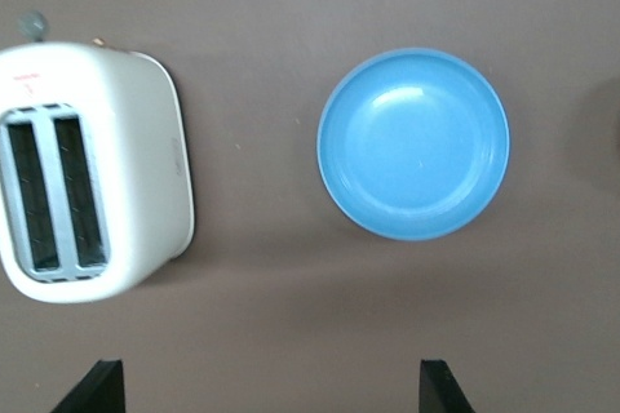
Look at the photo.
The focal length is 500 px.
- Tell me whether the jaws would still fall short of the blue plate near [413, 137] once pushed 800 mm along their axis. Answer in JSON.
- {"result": false}
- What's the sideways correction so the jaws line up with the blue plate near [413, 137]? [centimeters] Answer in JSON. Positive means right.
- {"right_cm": 12.6}
